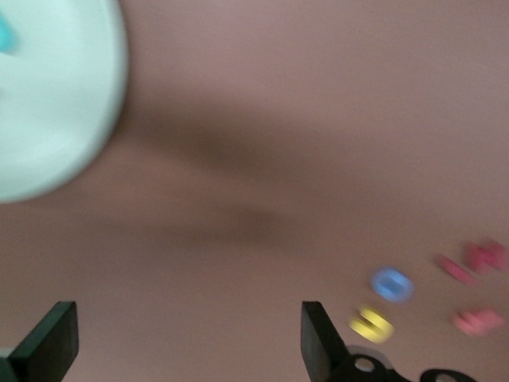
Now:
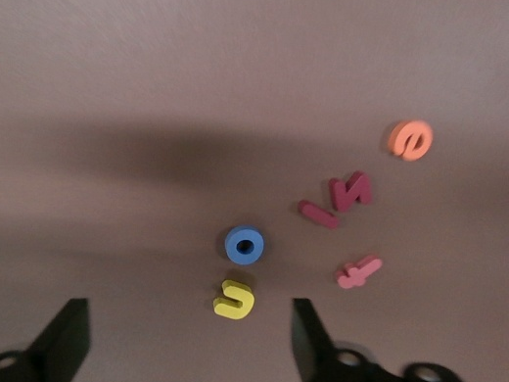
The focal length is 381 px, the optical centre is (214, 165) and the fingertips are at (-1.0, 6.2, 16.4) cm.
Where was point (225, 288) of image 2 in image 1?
[362, 310]
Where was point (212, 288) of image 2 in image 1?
[352, 309]
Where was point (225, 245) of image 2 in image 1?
[373, 280]
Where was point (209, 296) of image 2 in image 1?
[348, 314]
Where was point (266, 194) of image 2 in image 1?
[417, 248]
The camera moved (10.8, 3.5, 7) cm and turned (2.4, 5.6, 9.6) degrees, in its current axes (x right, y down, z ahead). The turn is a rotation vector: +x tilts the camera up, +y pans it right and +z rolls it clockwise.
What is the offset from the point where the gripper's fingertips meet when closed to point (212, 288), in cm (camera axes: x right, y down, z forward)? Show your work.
Match in image 1: (352, 309)
Lens distortion: small
Without the rotation = (352, 309) rotated by (-2.4, -5.6, -9.6) degrees = (336, 301)
Disparity in x = 336 − 212 = 124 px
Pixels from centre = 336 − 214 = 122 px
Depth = (focal length × move right − pixels from centre × move ahead) ÷ disparity = (381 × 10.8 − 122 × 7) ÷ 124 = (4114.8 − 854) ÷ 124 = 3260.8 ÷ 124 = 26.3 cm
Right of the camera = (x − centre x) × depth ÷ focal length = (212 − 214) × 26.3 ÷ 381 = -0.1 cm
Down from the camera = (y − centre y) × depth ÷ focal length = (288 − 165) × 26.3 ÷ 381 = 8.5 cm
From the fingertips = (right, down, depth) − fingertips = (-0.1, 8.5, 26.3) − (-1.0, 6.2, 16.4) = (0.9, 2.3, 9.9) cm
If I closed now, would that point be between the fingertips? no
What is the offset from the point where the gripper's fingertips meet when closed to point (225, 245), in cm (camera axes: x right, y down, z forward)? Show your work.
Match in image 1: (373, 280)
Lens distortion: small
Without the rotation = (373, 280) rotated by (-2.4, -5.6, -9.6) degrees = (350, 268)
Disparity in x = 350 − 225 = 125 px
Pixels from centre = 350 − 214 = 136 px
Depth = (focal length × move right − pixels from centre × move ahead) ÷ disparity = (381 × 10.8 − 136 × 7) ÷ 125 = (4114.8 − 952) ÷ 125 = 3162.8 ÷ 125 = 25.3 cm
Right of the camera = (x − centre x) × depth ÷ focal length = (225 − 214) × 25.3 ÷ 381 = 0.7 cm
Down from the camera = (y − centre y) × depth ÷ focal length = (245 − 165) × 25.3 ÷ 381 = 5.3 cm
From the fingertips = (right, down, depth) − fingertips = (0.7, 5.3, 25.3) − (-1.0, 6.2, 16.4) = (1.7, -0.9, 8.9) cm
If I closed now, would that point be between the fingertips? no
